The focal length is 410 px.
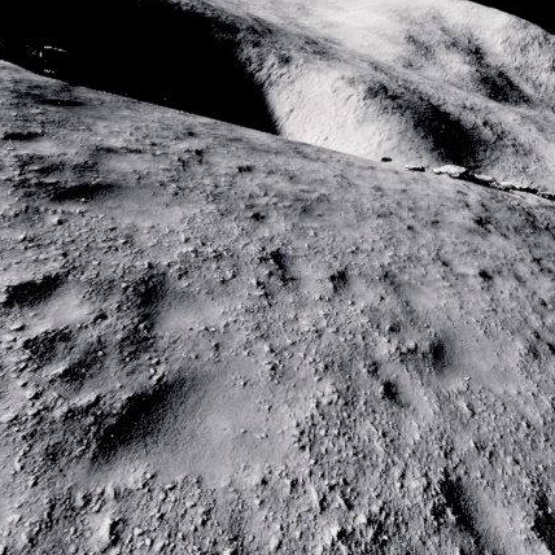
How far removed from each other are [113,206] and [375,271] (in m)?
4.38

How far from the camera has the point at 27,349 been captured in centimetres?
399

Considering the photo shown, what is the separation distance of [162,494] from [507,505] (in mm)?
3364

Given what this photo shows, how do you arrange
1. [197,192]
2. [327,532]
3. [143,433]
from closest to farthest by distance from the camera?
[327,532], [143,433], [197,192]

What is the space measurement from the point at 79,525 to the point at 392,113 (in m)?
85.4

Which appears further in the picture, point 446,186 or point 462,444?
point 446,186

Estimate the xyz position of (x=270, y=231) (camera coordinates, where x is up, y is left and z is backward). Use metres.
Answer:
(0.81, 0.09, -7.36)

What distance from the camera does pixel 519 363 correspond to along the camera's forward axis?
6.22 meters

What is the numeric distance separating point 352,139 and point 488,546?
76.6 m

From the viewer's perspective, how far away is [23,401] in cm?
357

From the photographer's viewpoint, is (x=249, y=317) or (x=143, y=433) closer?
(x=143, y=433)

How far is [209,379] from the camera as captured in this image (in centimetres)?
427

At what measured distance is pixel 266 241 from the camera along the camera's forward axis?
7008mm

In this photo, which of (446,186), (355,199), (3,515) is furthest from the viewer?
(446,186)

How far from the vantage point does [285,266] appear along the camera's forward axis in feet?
21.5

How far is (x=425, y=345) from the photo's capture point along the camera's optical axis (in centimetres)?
588

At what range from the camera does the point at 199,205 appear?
734cm

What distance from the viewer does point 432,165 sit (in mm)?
69938

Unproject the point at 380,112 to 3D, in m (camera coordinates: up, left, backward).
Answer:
(31.48, -19.92, -78.06)

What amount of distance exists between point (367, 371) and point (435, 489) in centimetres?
152

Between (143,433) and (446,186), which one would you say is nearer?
(143,433)

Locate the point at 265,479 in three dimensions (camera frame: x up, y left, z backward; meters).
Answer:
(-1.72, 0.09, -3.54)

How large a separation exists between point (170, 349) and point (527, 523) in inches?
158
